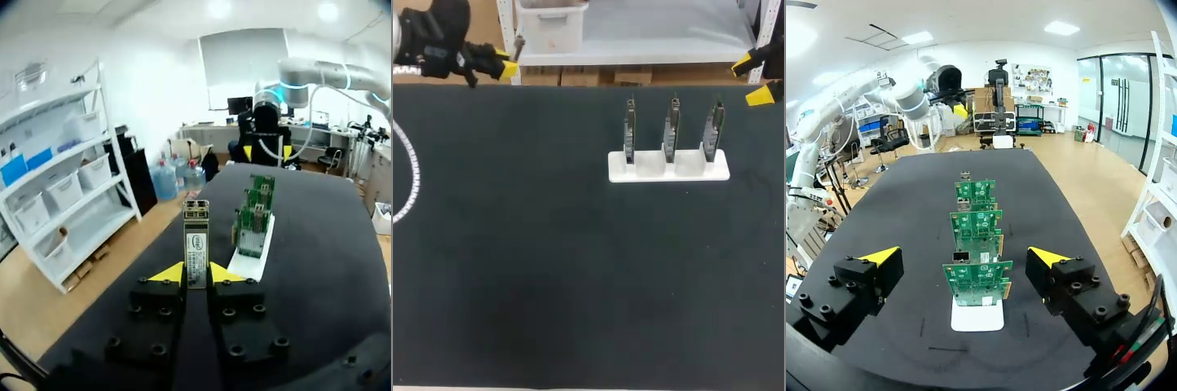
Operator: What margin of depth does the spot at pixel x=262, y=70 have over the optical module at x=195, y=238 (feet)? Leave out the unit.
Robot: 7.0
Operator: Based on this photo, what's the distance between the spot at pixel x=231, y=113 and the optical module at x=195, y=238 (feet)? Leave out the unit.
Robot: 9.6
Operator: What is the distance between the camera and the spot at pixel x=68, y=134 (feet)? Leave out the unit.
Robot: 4.0
